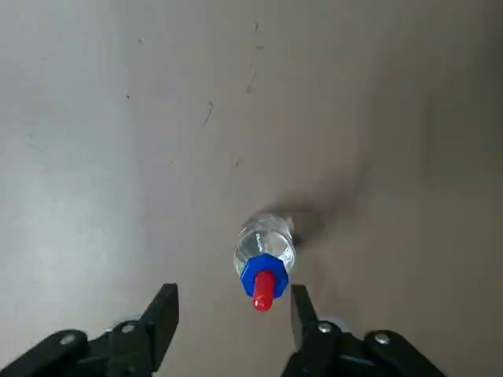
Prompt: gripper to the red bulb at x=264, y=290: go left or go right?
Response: Right.

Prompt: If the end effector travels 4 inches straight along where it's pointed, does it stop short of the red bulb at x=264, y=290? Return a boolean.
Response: False

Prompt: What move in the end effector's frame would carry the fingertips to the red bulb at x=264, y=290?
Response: Right by 0.7 inches, down by 0.9 inches, forward by 2.1 inches.

